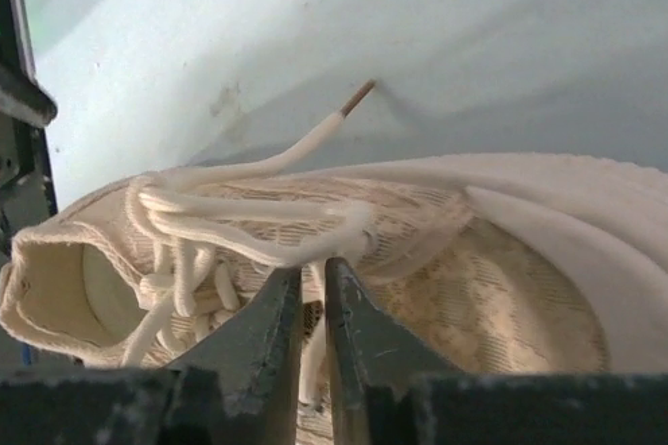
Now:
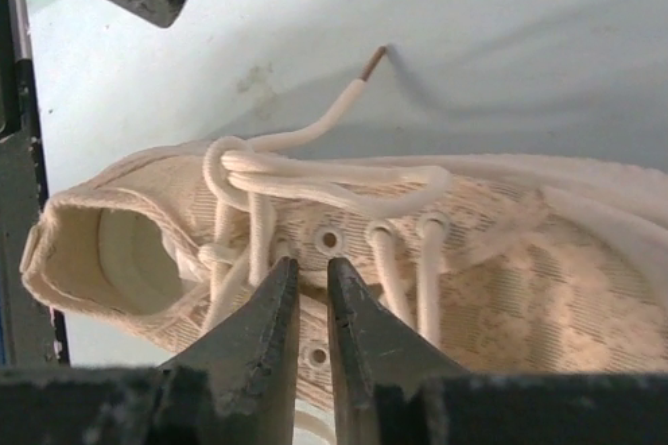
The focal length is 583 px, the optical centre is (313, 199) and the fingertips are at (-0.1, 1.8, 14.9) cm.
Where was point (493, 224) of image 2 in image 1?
[416, 232]
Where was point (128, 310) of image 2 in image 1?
[98, 339]
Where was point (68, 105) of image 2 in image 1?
[72, 144]
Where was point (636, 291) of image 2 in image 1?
[564, 297]
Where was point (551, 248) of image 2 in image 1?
[481, 254]
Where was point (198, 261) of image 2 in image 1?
[141, 291]
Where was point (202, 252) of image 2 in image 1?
[142, 283]
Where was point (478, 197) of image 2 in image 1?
[401, 204]
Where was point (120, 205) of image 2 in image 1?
[74, 238]
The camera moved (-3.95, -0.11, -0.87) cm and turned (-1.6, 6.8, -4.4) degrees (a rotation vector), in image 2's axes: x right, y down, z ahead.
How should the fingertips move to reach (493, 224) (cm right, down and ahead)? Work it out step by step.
In image 1: (416, 232)
Lens distortion: small
Without the rotation = (416, 232) rotated by (1.6, -6.8, 4.4) degrees = (344, 220)
Parallax in x = 344 - 493 = -149 px
Pixels from centre = 344 - 313 = 31 px
Depth = (focal length · move right - pixels from centre · move ahead) / parallax = (583 · (-3.95) - 31 · (-0.87)) / (-149) = (-2302.85 - (-26.97)) / (-149) = -2275.88 / (-149) = 15.3 cm
Right of the camera = (x - centre x) · depth / focal length = (493 - 313) · 15.3 / 583 = 4.7 cm
Down from the camera = (y - centre y) · depth / focal length = (224 - 199) · 15.3 / 583 = 0.7 cm
Offset = (right, down, depth) - fingertips = (4.7, 0.7, 15.3) - (-0.1, 1.8, 14.9) = (4.8, -1.1, 0.4) cm
Between the fingers? maybe
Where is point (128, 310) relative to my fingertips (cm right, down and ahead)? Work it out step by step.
In image 1: (98, 339)
Lens distortion: small
Without the rotation = (98, 339) rotated by (1.6, -6.8, 4.4) degrees = (7, 309)
Parallax in x = 7 - 128 = -121 px
Pixels from centre = 7 - 313 = -306 px
Depth = (focal length · move right - pixels from centre · move ahead) / parallax = (583 · (-3.95) - (-306) · (-0.87)) / (-121) = (-2302.85 - 266.22) / (-121) = -2569.07 / (-121) = 21.2 cm
Right of the camera = (x - centre x) · depth / focal length = (128 - 313) · 21.2 / 583 = -6.7 cm
Down from the camera = (y - centre y) · depth / focal length = (310 - 199) · 21.2 / 583 = 4.0 cm
Offset = (right, down, depth) - fingertips = (-6.7, 4.0, 21.2) - (-0.1, 1.8, 14.9) = (-6.6, 2.2, 6.3) cm
Between the fingers? no
